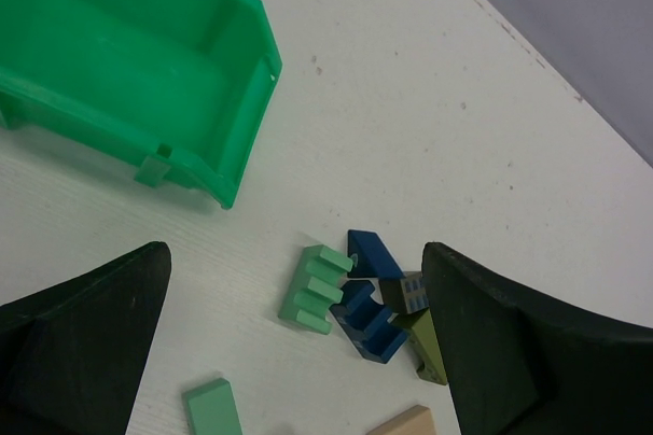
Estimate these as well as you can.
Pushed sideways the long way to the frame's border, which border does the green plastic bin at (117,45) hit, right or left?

right

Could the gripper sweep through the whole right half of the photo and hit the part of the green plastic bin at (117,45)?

no

